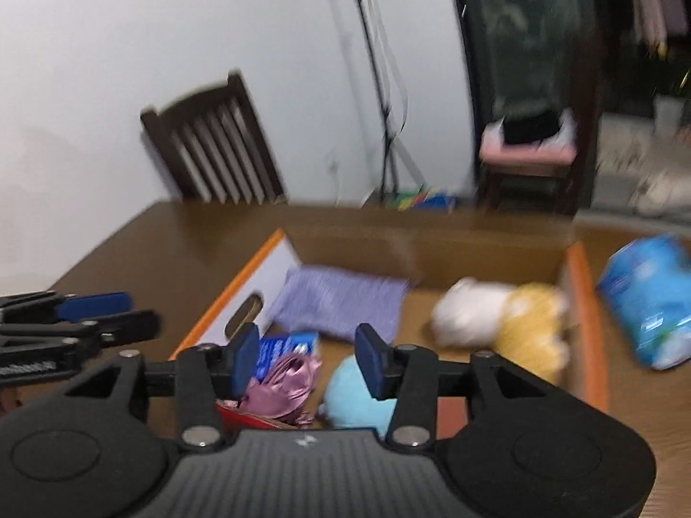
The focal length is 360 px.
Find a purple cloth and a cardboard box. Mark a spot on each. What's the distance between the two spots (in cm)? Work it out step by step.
Purple cloth: at (326, 300), depth: about 35.5 cm
Cardboard box: at (433, 257), depth: about 35.2 cm
Difference across the image: about 11.8 cm
Depth difference = 35.5 - 35.2 = 0.3 cm
Total distance = sqrt(difference across the image^2 + depth difference^2) = sqrt(11.8^2 + 0.3^2) = 11.8 cm
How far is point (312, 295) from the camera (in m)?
0.36
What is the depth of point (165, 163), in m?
0.82
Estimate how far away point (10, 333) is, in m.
0.13
